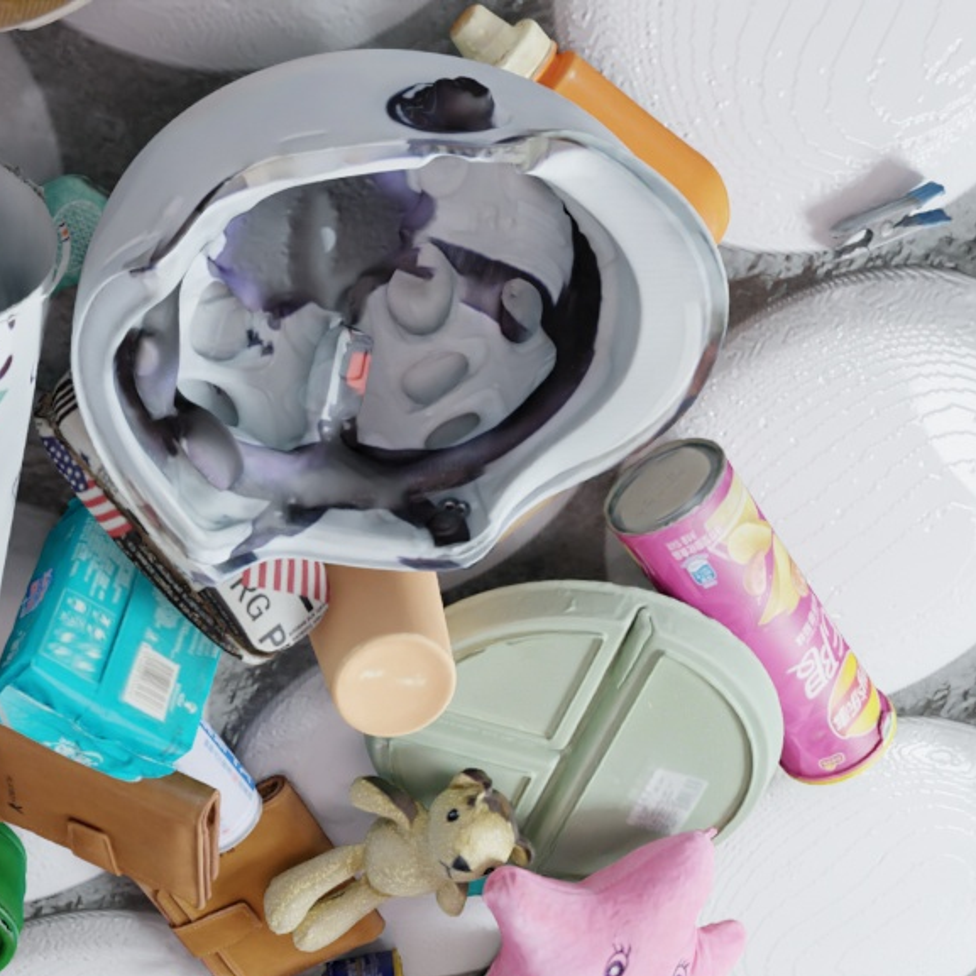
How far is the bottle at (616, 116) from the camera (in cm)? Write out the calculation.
Opposite edges: (461, 12), (730, 208)
Actual size across the view ≈ 14.7 cm
Apparent size = √((730 − 461)² + (208 − 12)²) = 333 px
Focal length ≈ 1550 px
Distance = focal length × actual size / apparent size = 1550 × 14.7 / 333 = 68.4 cm
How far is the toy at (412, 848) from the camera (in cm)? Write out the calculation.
Opposite edges: (263, 916), (530, 849)
Actual size across the view ≈ 15.3 cm
Apparent size = √((530 − 263)² + (916 − 849)²) = 275 px
Distance = focal length × actual size / apparent size = 1550 × 15.3 / 275 = 86.2 cm
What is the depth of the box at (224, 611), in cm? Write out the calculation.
Opposite edges: (33, 418), (316, 627)
Actual size across the view ≈ 16.5 cm
Apparent size = √((316 − 33)² + (627 − 418)²) = 352 px
Distance = focal length × actual size / apparent size = 1550 × 16.5 / 352 = 72.7 cm
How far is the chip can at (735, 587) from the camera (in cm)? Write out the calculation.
Opposite edges: (643, 455), (853, 773)
Actual size across the view ≈ 20.4 cm
Apparent size = √((853 − 643)² + (773 − 455)²) = 381 px
Distance = focal length × actual size / apparent size = 1550 × 20.4 / 381 = 83.0 cm
